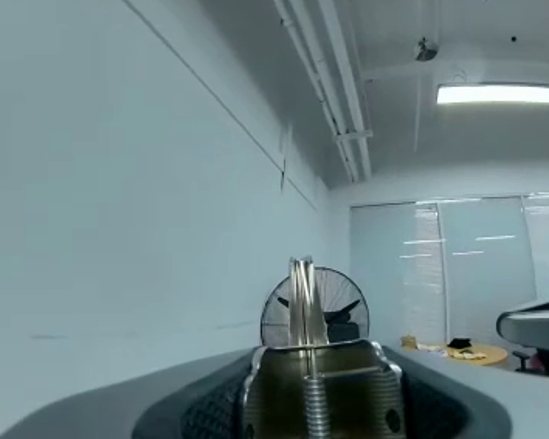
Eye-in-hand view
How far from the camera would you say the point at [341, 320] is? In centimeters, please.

Approximately 152.5 cm.

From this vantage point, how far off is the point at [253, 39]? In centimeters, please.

Approximately 151.0 cm.

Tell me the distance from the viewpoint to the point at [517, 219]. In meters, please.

Approximately 1.873 m.

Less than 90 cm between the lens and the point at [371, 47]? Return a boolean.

False

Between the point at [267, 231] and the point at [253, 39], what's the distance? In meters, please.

Approximately 1.405 m.

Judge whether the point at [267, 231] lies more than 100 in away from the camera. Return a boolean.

False

